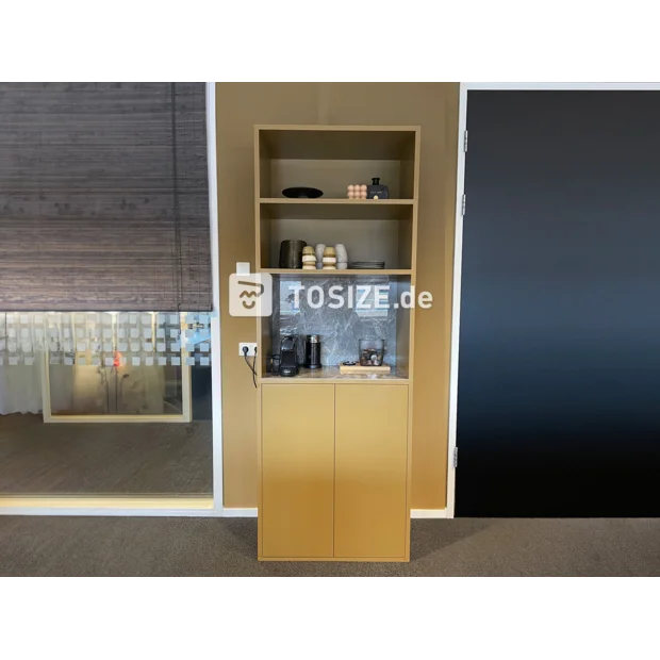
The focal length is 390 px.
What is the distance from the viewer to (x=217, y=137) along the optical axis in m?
2.18

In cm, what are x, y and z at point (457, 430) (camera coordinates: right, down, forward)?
(77, 61, 236)

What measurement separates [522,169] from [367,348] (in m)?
1.33

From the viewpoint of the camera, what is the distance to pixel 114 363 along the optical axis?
2.39 meters

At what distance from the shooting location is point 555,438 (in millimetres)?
2352

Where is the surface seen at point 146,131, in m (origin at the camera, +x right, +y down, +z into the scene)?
(-1.02, -1.10, 2.16)

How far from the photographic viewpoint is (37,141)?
217cm

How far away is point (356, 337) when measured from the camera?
2260 mm

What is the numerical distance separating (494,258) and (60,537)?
2.95m

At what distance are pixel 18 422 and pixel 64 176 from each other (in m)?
1.59

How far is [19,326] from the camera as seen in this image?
2346 mm

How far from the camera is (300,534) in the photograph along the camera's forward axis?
1975 millimetres

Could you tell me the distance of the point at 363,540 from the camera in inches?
77.6

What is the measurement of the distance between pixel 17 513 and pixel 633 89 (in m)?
4.38

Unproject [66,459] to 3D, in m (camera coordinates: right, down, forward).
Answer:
(-1.74, 0.85, 2.58)

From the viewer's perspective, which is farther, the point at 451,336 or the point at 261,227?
the point at 451,336

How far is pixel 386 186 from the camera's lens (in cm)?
206

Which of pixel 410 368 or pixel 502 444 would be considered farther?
pixel 502 444

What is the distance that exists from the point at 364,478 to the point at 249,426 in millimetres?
800

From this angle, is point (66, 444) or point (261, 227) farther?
point (66, 444)

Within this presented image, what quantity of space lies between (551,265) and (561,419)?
0.92 meters
